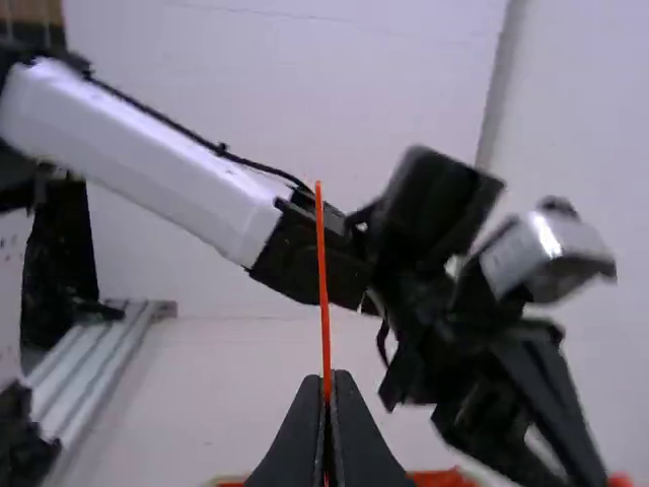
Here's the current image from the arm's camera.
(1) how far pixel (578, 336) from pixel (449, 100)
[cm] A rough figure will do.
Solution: approx 48 cm
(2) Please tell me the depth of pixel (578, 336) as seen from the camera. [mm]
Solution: 579 mm.
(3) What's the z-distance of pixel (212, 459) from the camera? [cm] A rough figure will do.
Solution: The depth is 53 cm.
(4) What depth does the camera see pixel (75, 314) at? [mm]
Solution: I'd say 755 mm.
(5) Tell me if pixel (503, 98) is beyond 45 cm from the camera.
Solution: yep
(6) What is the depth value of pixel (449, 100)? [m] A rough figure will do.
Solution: 0.77 m or so.
